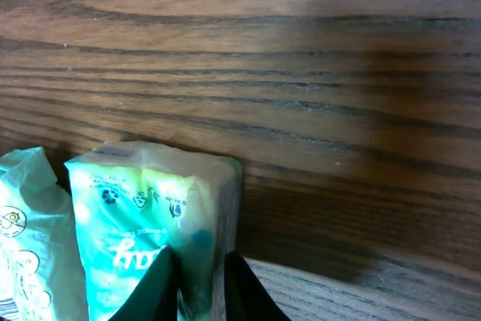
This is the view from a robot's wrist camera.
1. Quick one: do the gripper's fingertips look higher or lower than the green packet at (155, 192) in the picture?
lower
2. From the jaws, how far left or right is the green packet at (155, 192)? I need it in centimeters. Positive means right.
-1.6
